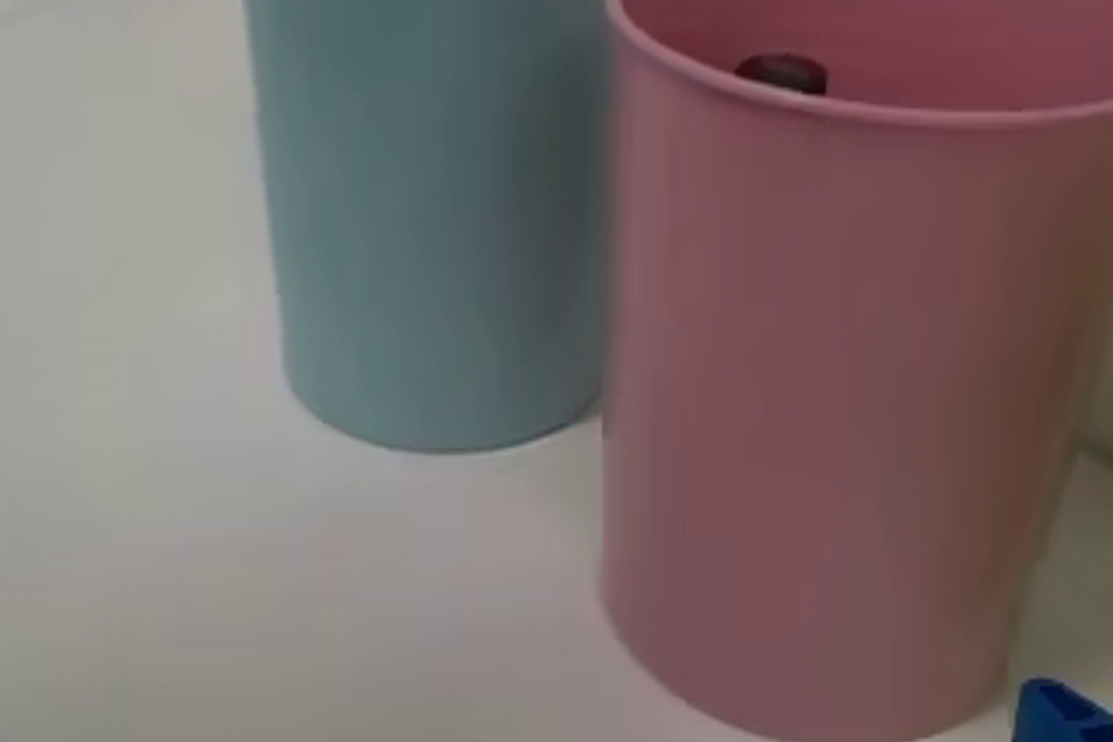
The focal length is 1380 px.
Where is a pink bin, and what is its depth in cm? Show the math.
Location: (873, 355)
Opposite edges: (612, 331), (1105, 339)
Size in pixels = sqrt((1105 - 612)^2 + (339 - 331)^2) = 493 px
Physical size ≈ 13.9 cm
Depth = focal length * physical size / size in pixels = 1380 * 13.9 / 493 = 38.9 cm
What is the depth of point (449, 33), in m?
0.475
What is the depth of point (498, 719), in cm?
45.3
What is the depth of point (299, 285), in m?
0.565
